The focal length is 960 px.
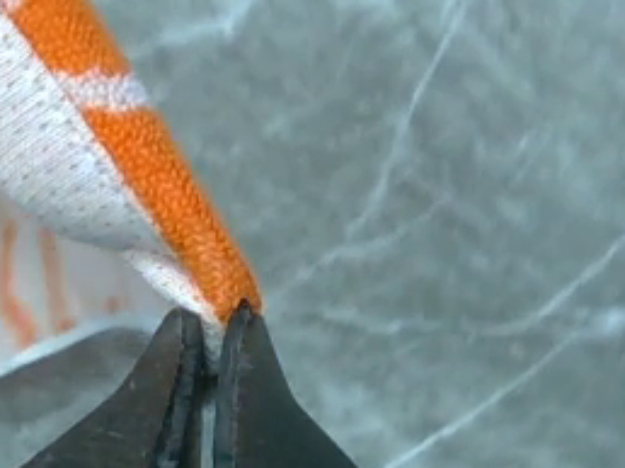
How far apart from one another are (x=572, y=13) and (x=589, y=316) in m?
0.176

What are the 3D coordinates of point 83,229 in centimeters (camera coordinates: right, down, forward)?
(-3.3, -0.1, 13.7)

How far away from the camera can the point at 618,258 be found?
525 mm

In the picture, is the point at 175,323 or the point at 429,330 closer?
the point at 175,323

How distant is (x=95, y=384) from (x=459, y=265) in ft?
0.656

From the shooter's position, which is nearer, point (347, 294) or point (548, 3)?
point (347, 294)

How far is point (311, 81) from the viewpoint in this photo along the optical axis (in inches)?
20.89

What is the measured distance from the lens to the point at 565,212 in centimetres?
52.8

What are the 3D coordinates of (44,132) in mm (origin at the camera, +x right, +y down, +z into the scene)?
(-37, -14, 128)

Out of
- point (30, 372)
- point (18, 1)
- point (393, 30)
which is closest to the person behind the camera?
point (18, 1)

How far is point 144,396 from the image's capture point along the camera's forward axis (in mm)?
103

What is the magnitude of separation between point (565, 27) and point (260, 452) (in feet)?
1.671

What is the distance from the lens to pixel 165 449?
90 millimetres

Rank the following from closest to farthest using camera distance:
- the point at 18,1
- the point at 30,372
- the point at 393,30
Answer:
1. the point at 18,1
2. the point at 30,372
3. the point at 393,30

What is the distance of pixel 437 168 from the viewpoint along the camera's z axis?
52.6 centimetres

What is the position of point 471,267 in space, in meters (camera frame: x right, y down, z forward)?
(0.084, 0.018, 0.515)

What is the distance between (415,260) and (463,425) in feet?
0.290

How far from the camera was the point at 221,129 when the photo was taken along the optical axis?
51.9 cm

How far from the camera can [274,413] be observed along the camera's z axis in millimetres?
99

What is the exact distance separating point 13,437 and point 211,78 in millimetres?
217

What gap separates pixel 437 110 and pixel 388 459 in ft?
0.626

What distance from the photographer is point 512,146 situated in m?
0.534

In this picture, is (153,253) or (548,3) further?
(548,3)
